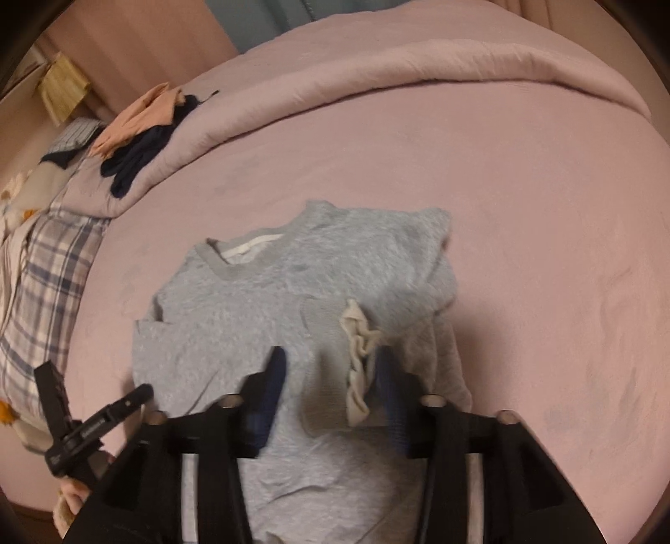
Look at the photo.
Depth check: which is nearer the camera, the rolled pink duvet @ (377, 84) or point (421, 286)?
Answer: Point (421, 286)
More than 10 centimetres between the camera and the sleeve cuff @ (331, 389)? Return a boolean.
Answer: True
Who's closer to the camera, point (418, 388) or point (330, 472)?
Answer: Point (418, 388)
